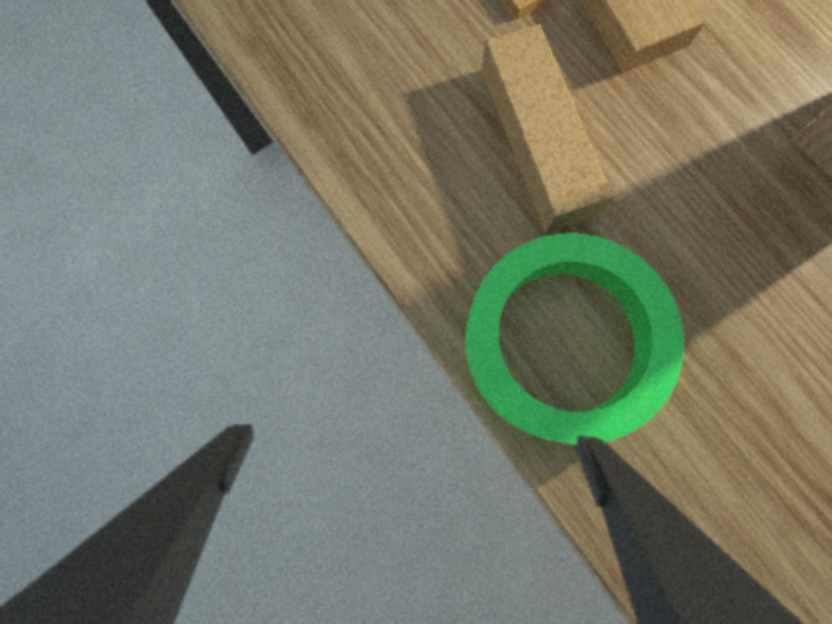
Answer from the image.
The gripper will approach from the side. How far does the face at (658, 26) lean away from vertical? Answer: about 90°
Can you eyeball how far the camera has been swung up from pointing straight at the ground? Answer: about 12°
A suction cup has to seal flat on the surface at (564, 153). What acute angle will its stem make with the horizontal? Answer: about 90°
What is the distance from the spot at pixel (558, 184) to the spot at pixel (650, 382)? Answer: about 4 inches
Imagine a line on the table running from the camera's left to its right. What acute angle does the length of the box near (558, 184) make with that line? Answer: about 72°
